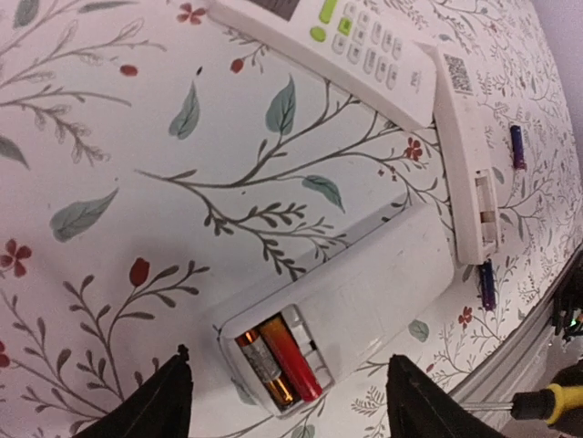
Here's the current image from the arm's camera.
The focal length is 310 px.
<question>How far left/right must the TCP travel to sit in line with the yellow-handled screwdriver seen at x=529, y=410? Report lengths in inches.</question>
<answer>4.0 inches right</answer>
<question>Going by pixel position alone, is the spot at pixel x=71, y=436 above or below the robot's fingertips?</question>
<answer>below</answer>
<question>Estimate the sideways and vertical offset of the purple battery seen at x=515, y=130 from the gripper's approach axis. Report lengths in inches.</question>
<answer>8.7 inches right, 2.3 inches up</answer>
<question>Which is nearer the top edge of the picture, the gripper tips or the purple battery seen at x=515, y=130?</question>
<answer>the purple battery seen at x=515, y=130</answer>
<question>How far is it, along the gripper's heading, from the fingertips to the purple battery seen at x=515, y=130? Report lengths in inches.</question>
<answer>about 7.6 inches</answer>
